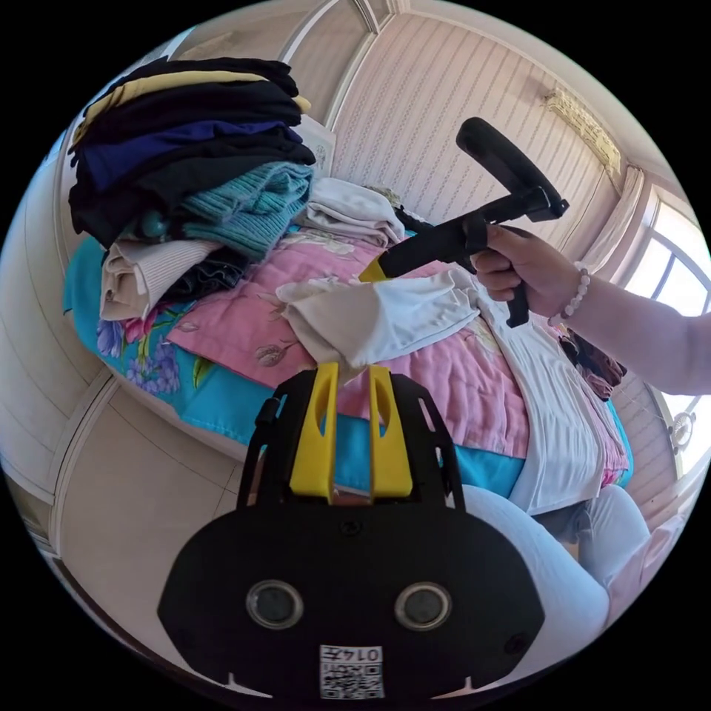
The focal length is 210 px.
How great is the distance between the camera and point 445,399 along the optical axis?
0.281 m

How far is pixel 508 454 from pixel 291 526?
1.227 feet

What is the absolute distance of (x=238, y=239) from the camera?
20.6 centimetres

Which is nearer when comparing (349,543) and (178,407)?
(349,543)

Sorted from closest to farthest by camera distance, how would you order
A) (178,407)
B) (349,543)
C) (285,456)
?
(349,543)
(285,456)
(178,407)

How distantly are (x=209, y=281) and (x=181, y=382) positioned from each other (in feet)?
0.470

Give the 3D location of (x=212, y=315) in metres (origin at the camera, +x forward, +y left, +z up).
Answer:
(0.234, 0.195, 0.063)

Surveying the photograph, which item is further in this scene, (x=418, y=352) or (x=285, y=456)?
(x=418, y=352)

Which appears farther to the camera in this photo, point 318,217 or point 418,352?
point 318,217

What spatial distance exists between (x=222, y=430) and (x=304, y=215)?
58.6 centimetres

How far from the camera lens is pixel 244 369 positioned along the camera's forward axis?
22.3cm

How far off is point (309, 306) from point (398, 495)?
26.3 cm

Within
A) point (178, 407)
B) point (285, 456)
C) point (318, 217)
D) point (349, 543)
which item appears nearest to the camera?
point (349, 543)

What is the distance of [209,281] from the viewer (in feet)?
0.772

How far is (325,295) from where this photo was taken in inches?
11.73

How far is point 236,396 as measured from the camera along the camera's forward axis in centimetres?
23.1

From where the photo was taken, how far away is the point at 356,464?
250 mm

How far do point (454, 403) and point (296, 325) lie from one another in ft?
0.804

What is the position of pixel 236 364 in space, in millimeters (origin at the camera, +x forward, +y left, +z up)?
(222, 144, -1)

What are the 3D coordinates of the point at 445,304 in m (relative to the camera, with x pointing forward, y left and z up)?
(0.423, -0.189, 0.129)

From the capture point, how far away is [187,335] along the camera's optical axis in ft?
0.701

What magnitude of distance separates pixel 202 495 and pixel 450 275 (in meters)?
1.124

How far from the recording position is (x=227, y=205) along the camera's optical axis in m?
0.171
